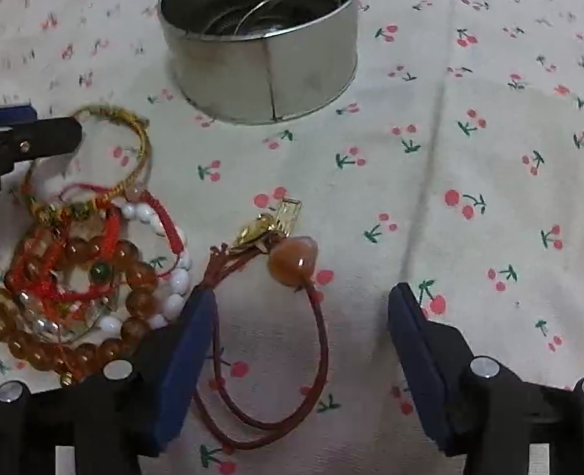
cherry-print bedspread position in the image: (553, 130)
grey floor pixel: Not visible.
